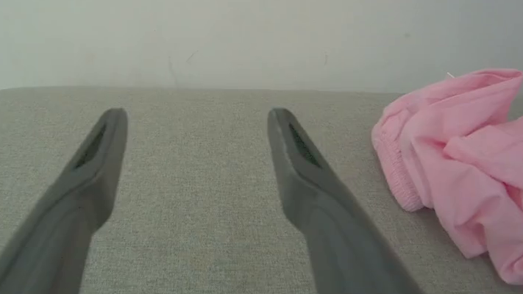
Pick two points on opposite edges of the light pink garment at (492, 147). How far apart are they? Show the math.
Actual size ~ 15.2 cm
Edges: (484, 71), (508, 282)
Size in pixels = sqrt((508 - 484)**2 + (282 - 71)**2) = 212 px
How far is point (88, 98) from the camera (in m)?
0.474
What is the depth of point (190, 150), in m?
0.353
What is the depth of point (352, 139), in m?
0.369
